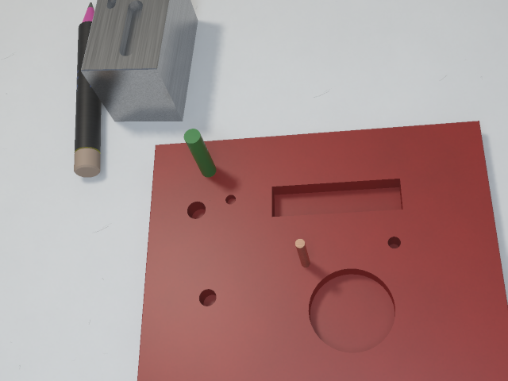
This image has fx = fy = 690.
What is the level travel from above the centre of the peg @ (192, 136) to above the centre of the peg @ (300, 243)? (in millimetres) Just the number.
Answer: 78
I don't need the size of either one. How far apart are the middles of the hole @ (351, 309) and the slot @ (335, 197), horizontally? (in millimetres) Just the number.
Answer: 61
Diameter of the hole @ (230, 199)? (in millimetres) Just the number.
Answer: 6
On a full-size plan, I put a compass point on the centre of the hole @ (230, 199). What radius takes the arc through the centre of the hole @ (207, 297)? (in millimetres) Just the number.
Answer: 56
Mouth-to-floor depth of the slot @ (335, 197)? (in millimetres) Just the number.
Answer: 11
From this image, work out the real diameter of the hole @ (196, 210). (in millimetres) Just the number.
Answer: 10
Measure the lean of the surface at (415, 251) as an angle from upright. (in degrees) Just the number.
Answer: 90
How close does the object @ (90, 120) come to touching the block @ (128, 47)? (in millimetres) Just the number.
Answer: 6
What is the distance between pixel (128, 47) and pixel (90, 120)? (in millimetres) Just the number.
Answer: 53
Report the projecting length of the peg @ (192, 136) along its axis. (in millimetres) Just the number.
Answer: 39
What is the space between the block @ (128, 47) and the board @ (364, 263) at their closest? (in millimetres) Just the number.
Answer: 22
